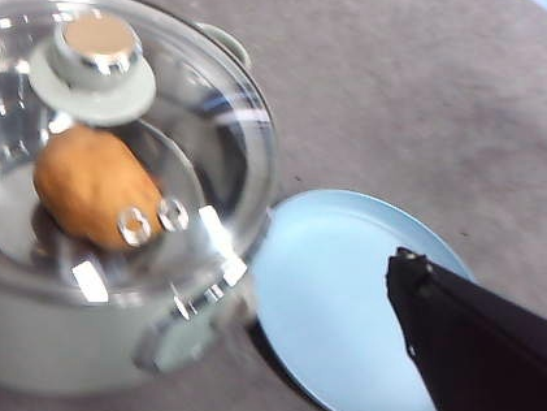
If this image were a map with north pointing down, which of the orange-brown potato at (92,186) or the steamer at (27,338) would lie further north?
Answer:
the steamer
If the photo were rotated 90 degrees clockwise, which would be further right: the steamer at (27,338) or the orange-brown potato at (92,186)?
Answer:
the orange-brown potato
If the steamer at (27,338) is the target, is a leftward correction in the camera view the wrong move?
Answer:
no
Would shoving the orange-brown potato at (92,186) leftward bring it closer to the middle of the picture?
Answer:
no
